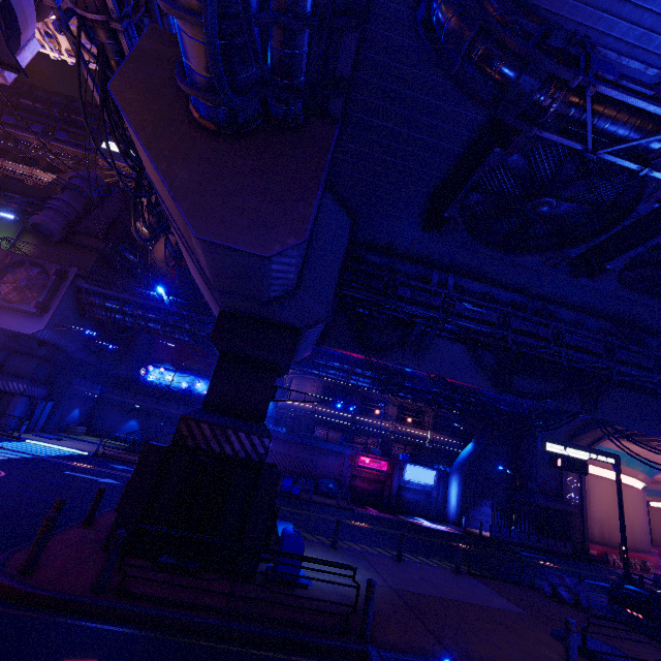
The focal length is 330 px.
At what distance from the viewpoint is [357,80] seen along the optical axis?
8.76 meters

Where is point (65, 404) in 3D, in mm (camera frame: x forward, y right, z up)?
(31531, -25274, -7045)

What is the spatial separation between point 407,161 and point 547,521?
33.9 meters

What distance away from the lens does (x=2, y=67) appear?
10461 mm

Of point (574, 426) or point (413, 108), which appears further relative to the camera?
point (574, 426)

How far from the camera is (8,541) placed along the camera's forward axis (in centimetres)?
823

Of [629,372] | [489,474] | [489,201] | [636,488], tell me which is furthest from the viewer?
[636,488]

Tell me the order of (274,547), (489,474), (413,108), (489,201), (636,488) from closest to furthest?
1. (413,108)
2. (489,201)
3. (274,547)
4. (489,474)
5. (636,488)

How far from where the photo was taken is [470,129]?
30.6ft

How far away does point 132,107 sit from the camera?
831 centimetres

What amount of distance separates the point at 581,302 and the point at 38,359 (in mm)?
38484

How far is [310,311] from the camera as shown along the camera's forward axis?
456 inches

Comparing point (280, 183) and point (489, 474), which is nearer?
point (280, 183)

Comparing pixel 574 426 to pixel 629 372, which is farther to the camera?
pixel 574 426

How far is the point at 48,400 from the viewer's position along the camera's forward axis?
1207 inches

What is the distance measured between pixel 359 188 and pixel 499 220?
4.95 meters

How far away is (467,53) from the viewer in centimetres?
608

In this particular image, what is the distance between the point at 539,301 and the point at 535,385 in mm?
4537

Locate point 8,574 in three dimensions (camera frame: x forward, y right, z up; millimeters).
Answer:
(6453, -6282, -4769)

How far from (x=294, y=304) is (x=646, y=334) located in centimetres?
1827

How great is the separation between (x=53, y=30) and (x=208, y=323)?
69.4 feet

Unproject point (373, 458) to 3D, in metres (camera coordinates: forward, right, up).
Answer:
(33.84, 4.39, -13.06)

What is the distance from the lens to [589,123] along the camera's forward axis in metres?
6.00
